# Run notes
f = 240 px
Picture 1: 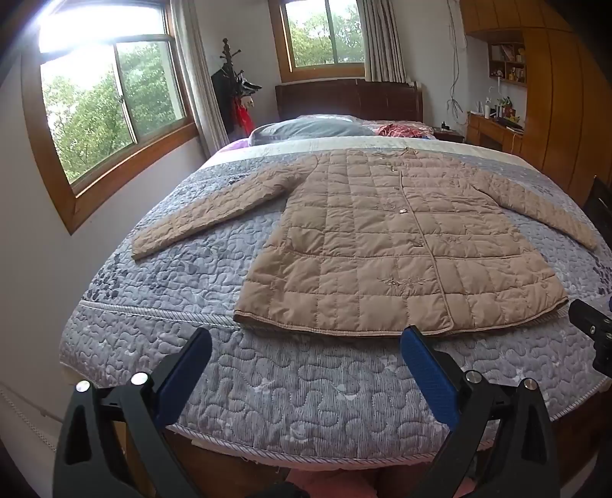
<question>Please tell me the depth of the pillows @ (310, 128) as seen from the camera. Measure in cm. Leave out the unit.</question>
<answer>105.0</answer>
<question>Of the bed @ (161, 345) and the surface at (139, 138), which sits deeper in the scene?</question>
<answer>surface at (139, 138)</answer>
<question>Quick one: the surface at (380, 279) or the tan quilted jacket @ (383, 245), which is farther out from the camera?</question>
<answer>tan quilted jacket @ (383, 245)</answer>
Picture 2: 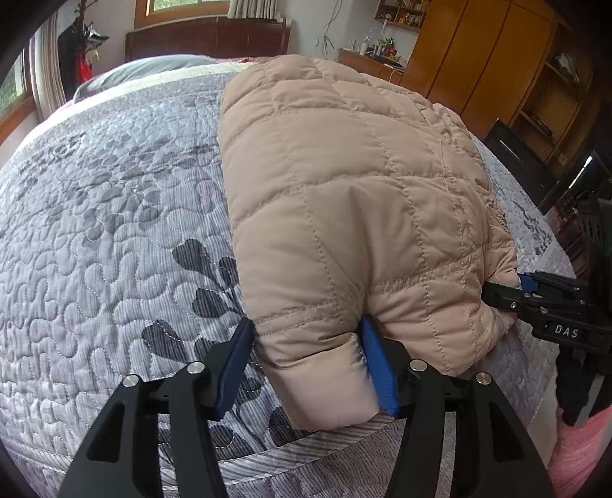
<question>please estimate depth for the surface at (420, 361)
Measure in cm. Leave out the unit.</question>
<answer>7.3</answer>
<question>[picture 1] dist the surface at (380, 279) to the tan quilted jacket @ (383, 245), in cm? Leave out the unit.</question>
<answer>6.3</answer>
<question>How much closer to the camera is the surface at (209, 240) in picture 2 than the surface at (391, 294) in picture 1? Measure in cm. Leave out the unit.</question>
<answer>10.7</answer>
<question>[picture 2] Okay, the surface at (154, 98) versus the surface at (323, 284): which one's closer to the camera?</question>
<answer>surface at (323, 284)</answer>
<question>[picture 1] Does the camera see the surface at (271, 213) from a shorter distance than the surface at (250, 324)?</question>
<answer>no</answer>
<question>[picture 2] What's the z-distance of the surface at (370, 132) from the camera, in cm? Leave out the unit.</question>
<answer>12.5</answer>
